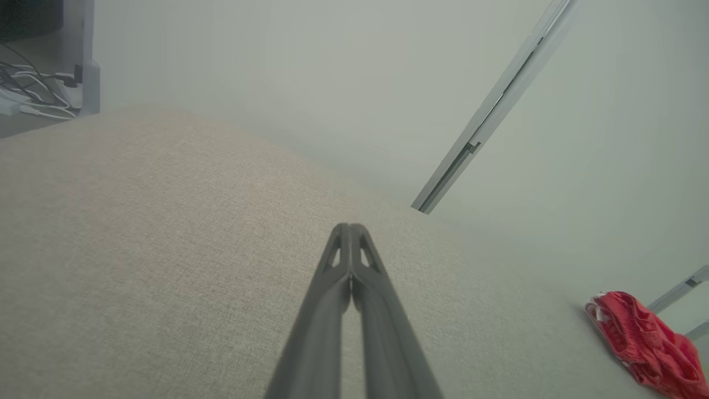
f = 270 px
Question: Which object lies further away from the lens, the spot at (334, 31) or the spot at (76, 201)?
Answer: It's the spot at (334, 31).

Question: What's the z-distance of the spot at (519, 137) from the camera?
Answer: I'd say 728 mm.

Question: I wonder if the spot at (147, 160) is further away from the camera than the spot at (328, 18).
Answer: No

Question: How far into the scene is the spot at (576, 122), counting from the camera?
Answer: That's 696 mm.

